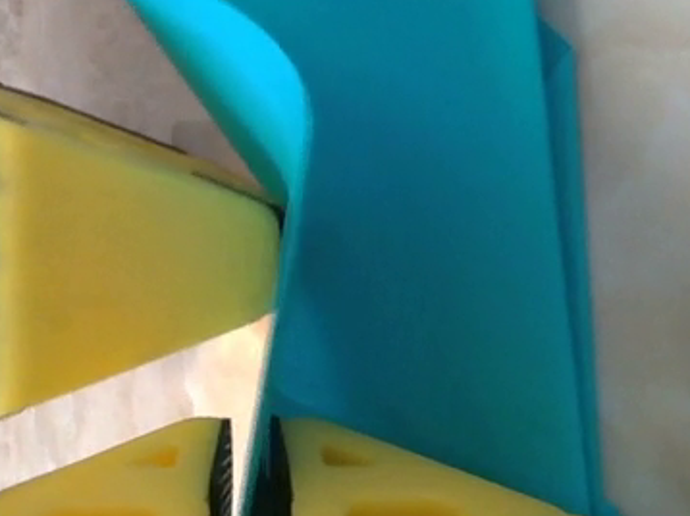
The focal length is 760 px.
Query: Does reaching the paper at [423, 141] mean moving the hand left or right?
Result: Right
Query: In the wrist-mounted camera's picture, how far above or below the tool's aim does the paper at [423, 141] appear?
Result: Up: 3.4cm
Query: Estimate depth: the paper at [423, 141].
Result: 9.4cm
